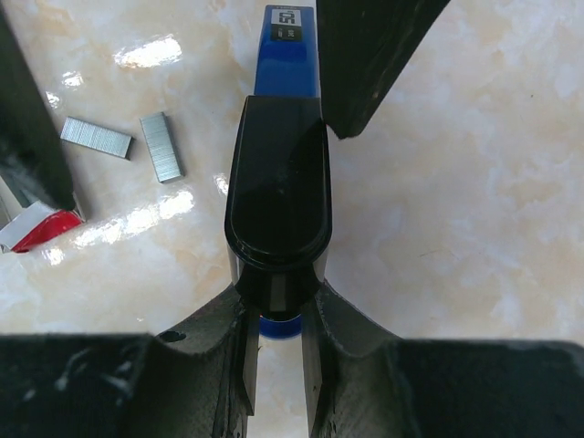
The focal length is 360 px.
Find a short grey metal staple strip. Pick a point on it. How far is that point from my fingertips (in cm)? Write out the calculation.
Where the fingertips would meet: pixel (282, 270), depth: about 14.9 cm
Short grey metal staple strip: pixel (82, 132), depth: about 18.2 cm
Forward = object depth - fingertip depth = 18.2 - 14.9 = 3.3 cm
Right of the fingertips: about -10.4 cm
Down from the fingertips: about -6.6 cm
Distance = sqrt(forward^2 + right^2 + down^2) = sqrt(3.3^2 + (-10.4)^2 + (-6.6)^2) = 12.8 cm
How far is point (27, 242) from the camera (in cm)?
17.8
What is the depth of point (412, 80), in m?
0.21
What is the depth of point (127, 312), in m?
0.19
